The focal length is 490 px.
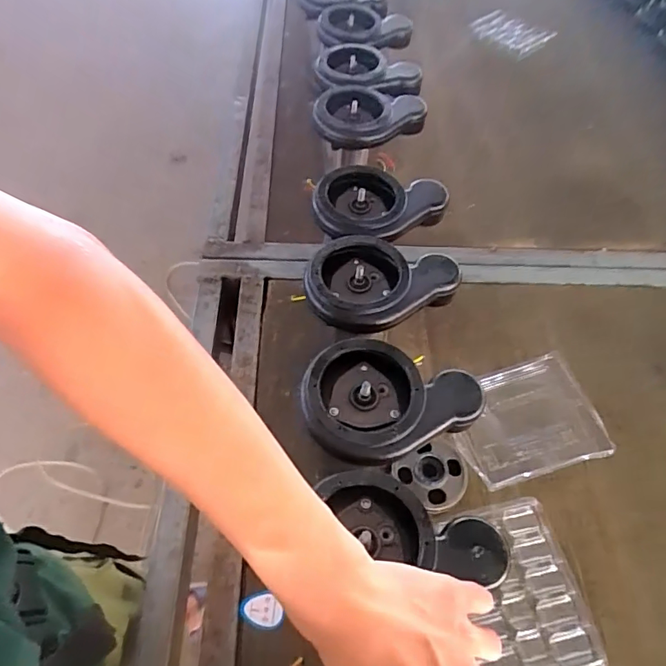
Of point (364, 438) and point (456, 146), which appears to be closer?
point (364, 438)

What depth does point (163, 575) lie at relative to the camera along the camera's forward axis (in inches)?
20.93

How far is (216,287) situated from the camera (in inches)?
28.66

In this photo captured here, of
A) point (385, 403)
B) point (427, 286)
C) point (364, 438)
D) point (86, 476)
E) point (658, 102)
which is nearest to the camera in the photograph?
point (364, 438)

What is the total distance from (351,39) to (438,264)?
1.749 feet

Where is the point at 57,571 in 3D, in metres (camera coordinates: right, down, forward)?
(-0.241, 0.208, 0.424)

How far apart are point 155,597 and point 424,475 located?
32.3 cm

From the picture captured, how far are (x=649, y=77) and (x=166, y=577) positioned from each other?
4.936 ft

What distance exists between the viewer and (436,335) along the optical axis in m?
0.691

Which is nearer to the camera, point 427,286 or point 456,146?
point 427,286

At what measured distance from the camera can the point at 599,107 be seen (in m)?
1.266

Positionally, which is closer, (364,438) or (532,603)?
(364,438)

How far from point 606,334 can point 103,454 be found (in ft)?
4.256

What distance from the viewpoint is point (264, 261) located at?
772mm

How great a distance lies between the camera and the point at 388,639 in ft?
0.876

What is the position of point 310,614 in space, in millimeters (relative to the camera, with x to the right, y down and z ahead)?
(-12, 152, 263)

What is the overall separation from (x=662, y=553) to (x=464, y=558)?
13.51 inches

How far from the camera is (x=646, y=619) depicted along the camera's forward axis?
0.522 m

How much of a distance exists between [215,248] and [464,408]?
51.1 centimetres

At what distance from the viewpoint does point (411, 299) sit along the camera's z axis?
520mm

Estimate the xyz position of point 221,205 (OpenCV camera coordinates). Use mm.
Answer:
(-190, -216, 823)

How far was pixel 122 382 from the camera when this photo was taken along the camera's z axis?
24.7 centimetres

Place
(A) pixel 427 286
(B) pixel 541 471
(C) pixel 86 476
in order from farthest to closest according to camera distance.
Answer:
(C) pixel 86 476
(B) pixel 541 471
(A) pixel 427 286
